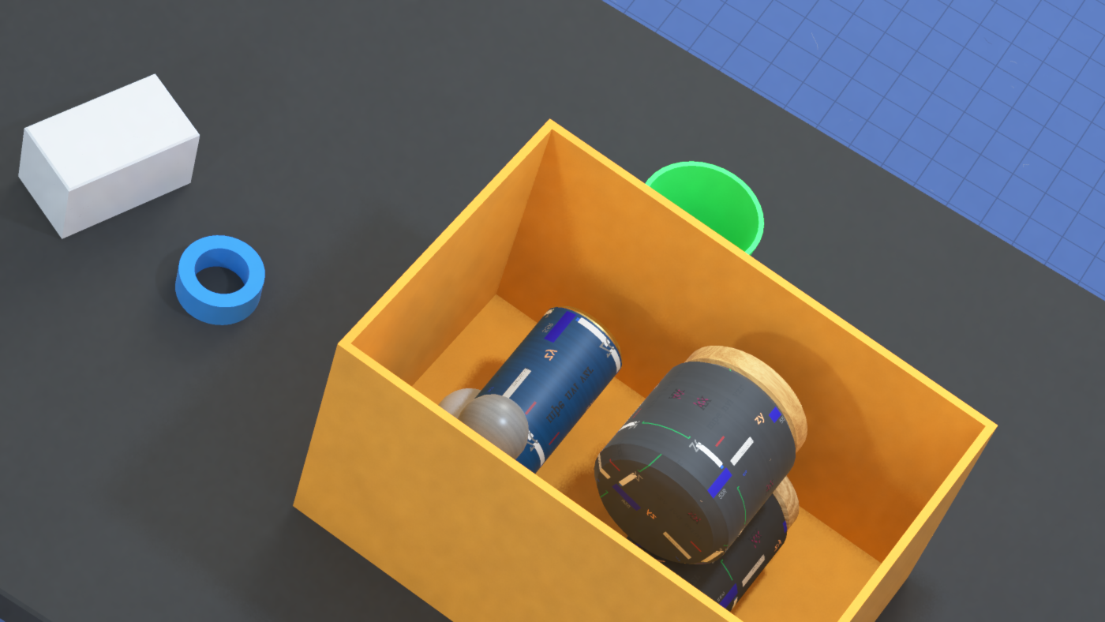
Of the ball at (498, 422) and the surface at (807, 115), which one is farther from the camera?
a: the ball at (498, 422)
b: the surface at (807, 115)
b
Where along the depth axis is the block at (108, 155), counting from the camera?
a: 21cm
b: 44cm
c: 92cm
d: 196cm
d
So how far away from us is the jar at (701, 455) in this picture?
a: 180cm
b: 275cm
a
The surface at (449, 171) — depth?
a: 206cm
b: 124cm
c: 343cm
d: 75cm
a
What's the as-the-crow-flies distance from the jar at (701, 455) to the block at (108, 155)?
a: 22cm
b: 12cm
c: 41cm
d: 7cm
c
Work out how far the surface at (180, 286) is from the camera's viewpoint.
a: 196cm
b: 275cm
a
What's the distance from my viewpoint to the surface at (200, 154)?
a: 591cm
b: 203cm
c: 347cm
b
